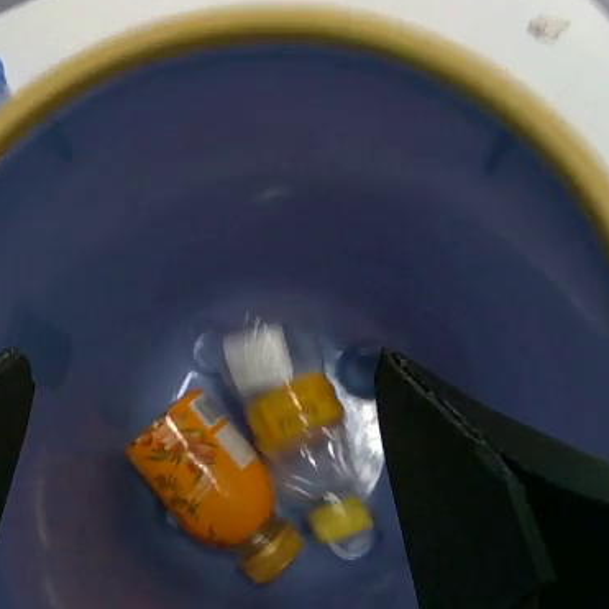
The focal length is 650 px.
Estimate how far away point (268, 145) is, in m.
0.285
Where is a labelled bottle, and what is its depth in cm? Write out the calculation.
Pixel: (293, 407)
Opposite edges: (266, 457), (343, 425)
Span in pixels = √((343 - 266)² + (457 - 425)²) = 83 px
True span ≈ 5.0 cm
Distance from the camera = focal length × true span / span in pixels = 650 × 5.0 / 83 = 39.2 cm
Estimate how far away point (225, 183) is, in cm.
30.8
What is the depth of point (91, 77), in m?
0.236
